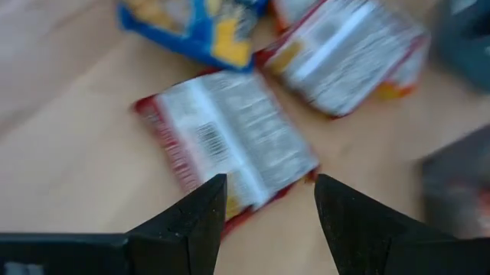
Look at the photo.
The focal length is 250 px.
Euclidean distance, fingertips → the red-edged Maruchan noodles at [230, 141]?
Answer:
84 mm
